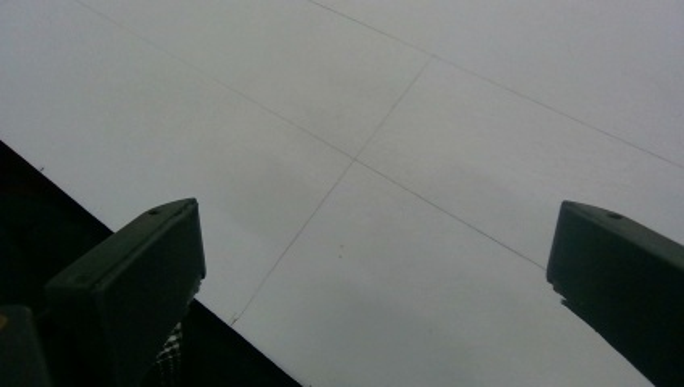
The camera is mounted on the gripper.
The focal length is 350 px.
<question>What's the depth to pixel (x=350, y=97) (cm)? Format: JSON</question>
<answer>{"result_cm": 22.2}</answer>
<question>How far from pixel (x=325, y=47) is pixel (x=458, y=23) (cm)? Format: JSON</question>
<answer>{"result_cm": 9.4}</answer>
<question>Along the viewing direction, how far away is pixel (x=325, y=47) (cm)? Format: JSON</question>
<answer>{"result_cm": 23.9}</answer>
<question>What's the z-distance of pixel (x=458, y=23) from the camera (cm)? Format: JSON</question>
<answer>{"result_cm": 24.2}</answer>
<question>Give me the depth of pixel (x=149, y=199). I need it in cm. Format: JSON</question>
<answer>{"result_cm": 20.1}</answer>
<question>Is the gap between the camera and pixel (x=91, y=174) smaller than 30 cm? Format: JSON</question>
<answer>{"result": true}</answer>
